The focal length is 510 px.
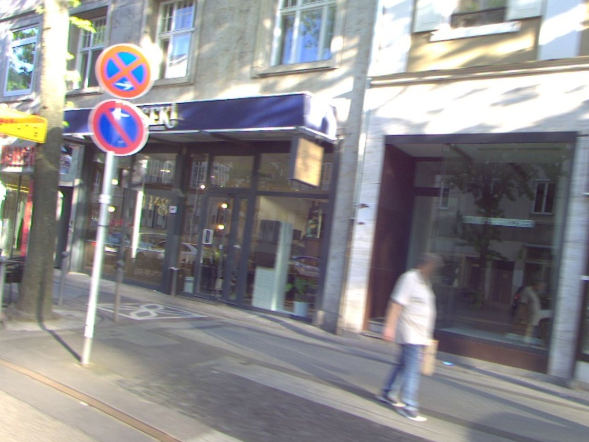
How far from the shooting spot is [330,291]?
9411 millimetres

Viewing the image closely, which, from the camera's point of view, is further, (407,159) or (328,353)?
(407,159)

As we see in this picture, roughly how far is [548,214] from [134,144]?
43.6ft

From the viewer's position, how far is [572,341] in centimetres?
660

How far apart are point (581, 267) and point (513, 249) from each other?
32.2 ft

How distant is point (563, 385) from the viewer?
21.6ft

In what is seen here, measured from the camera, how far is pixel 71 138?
12986mm

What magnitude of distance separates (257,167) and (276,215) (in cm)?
809

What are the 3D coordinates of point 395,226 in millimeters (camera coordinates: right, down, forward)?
(1931, 99, 9502)

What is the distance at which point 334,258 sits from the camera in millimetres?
9442

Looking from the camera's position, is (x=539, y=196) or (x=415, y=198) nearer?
(x=415, y=198)

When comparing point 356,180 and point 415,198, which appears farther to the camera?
point 415,198

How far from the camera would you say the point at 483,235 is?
13.4 meters

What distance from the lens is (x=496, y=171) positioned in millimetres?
10557

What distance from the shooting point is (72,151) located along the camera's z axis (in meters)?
17.0

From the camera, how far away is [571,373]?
6470 mm

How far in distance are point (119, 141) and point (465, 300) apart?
10129mm

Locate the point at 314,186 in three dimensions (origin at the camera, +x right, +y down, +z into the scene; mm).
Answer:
(387, -588, 9166)

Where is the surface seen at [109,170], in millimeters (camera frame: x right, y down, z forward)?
(-5249, -1341, 15522)

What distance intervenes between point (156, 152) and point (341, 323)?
6.98 meters

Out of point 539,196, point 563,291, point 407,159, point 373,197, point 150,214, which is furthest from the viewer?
point 150,214

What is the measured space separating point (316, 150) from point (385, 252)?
7.15 ft

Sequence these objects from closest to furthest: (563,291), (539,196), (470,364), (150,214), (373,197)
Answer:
(563,291) → (470,364) → (373,197) → (539,196) → (150,214)
